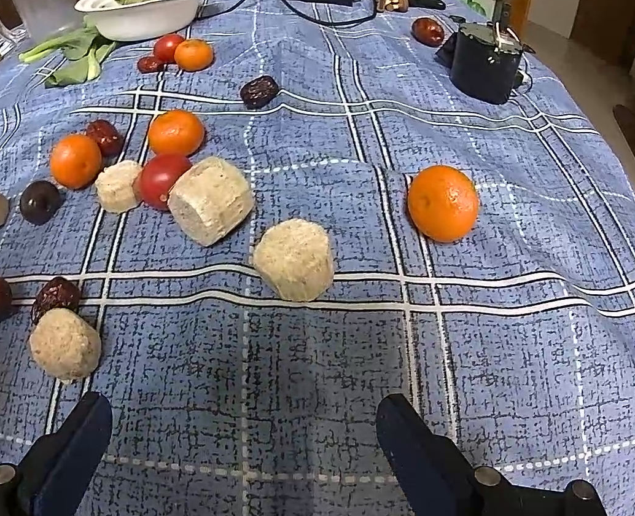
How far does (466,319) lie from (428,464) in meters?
0.097

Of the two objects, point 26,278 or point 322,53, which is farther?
point 322,53

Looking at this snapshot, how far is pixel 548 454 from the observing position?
126 mm

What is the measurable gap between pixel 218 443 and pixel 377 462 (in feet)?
0.197

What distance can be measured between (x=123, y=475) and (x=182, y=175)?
5.20 inches

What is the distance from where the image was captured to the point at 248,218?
186 mm

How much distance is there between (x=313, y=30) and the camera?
1.066 ft

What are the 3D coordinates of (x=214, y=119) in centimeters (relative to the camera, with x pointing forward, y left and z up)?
(22.8, 6.4, 9.1)

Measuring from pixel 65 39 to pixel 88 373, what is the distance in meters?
0.426

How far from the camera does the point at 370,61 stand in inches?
11.91

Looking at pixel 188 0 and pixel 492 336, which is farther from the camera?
pixel 188 0

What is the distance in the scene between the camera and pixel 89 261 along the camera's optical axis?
16.8cm

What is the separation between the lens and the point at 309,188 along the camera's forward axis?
0.668 ft

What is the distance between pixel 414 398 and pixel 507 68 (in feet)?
0.862

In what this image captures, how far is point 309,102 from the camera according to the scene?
253 millimetres

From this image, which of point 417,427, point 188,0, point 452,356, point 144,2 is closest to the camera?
point 417,427

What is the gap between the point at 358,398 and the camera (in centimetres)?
13.9

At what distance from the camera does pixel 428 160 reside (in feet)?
0.716

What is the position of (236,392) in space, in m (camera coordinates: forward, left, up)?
(0.136, 0.030, -0.052)

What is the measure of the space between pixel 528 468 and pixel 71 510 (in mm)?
163

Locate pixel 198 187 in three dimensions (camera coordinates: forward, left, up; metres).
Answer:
(0.156, 0.050, 0.031)

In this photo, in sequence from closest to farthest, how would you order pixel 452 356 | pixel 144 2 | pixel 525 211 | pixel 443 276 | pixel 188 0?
pixel 452 356 < pixel 443 276 < pixel 525 211 < pixel 144 2 < pixel 188 0
